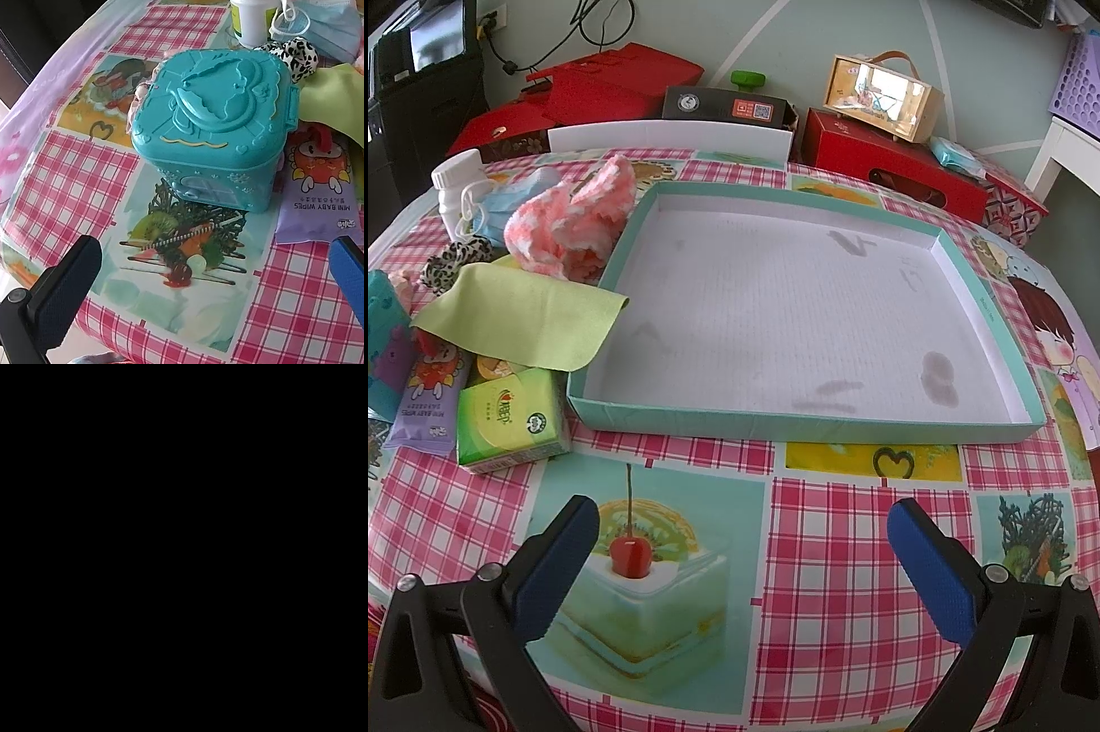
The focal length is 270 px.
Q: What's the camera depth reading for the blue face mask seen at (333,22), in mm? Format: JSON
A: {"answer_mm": 193}
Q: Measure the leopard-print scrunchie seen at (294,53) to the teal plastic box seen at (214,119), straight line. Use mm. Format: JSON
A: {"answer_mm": 118}
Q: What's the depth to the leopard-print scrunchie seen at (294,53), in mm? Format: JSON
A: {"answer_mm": 181}
